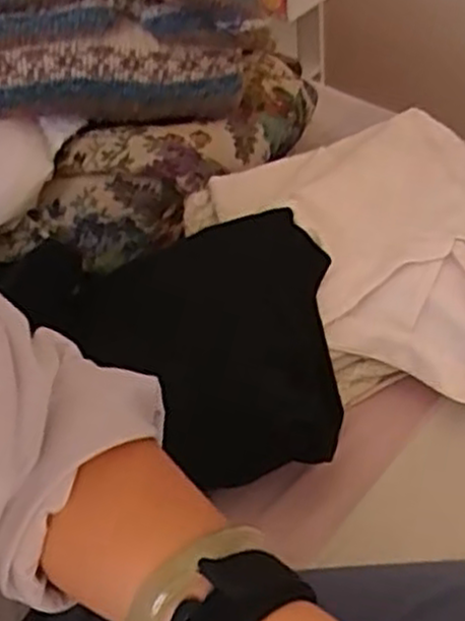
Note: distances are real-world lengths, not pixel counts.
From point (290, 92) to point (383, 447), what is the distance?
0.392 m

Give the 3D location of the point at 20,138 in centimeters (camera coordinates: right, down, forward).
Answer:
(-17.9, -14.7, 67.0)

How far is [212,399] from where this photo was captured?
0.590m

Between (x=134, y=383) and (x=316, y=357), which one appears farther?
(x=316, y=357)

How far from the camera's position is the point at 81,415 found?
342mm

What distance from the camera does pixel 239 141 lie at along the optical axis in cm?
72.6

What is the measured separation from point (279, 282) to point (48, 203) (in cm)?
25.3

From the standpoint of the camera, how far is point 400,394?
590mm

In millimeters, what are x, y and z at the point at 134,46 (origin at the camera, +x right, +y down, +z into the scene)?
(-83, -223, 651)

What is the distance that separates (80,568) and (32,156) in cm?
42.6

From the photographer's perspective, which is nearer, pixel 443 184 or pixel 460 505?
pixel 460 505

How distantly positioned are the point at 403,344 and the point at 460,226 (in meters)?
0.104

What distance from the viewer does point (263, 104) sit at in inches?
29.76

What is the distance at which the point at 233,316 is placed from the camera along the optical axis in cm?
60.7

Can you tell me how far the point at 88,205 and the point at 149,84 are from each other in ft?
0.413

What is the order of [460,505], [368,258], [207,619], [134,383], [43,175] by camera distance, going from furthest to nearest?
1. [43,175]
2. [368,258]
3. [460,505]
4. [134,383]
5. [207,619]

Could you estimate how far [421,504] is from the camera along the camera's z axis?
549 millimetres

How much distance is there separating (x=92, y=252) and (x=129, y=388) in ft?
1.212

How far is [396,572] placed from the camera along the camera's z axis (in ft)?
1.380

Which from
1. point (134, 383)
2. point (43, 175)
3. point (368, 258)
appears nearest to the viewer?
point (134, 383)

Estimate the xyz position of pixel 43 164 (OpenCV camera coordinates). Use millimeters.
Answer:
(-163, -127, 679)

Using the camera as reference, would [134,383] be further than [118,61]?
No

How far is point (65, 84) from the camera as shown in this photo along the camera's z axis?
0.640 metres
